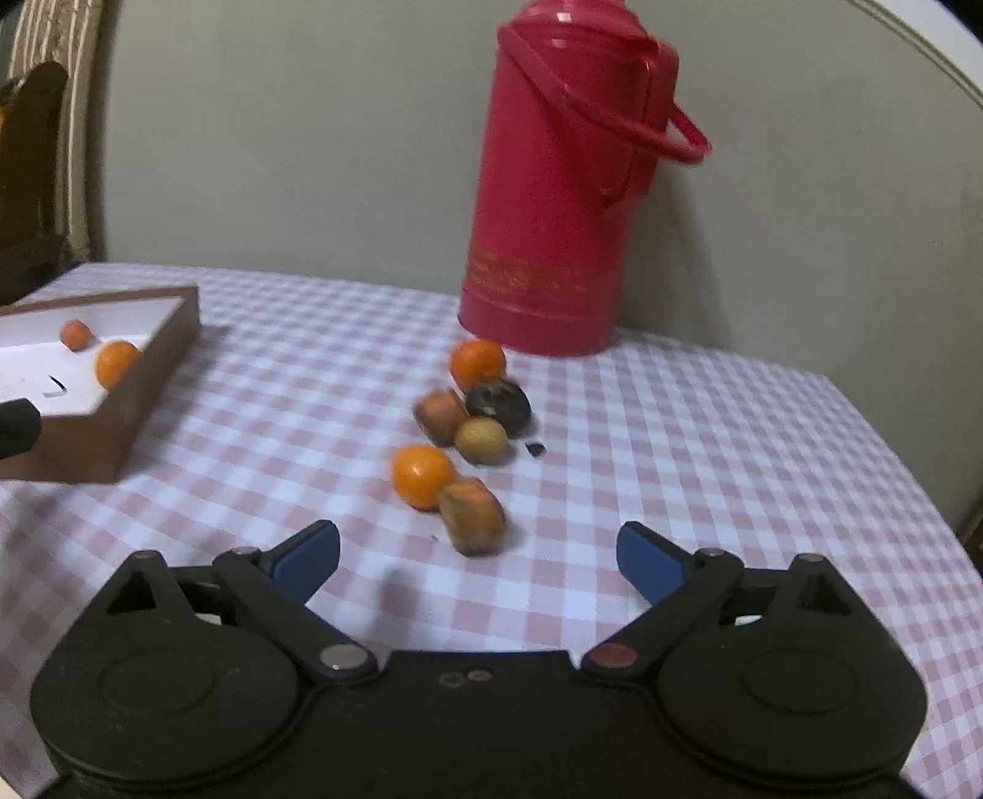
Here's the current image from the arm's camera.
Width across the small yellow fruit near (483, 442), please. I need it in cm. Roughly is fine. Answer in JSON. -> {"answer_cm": 3}
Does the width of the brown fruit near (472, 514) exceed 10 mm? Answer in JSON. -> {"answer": true}
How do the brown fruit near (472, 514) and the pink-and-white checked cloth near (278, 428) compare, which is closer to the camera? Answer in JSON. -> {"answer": "brown fruit"}
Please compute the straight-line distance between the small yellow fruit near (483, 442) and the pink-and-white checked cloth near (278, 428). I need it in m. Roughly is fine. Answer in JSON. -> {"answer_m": 0.13}
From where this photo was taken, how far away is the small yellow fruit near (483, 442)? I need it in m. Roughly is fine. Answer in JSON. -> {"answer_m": 0.25}
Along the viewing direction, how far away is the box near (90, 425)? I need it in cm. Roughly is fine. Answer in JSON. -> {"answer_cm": 17}
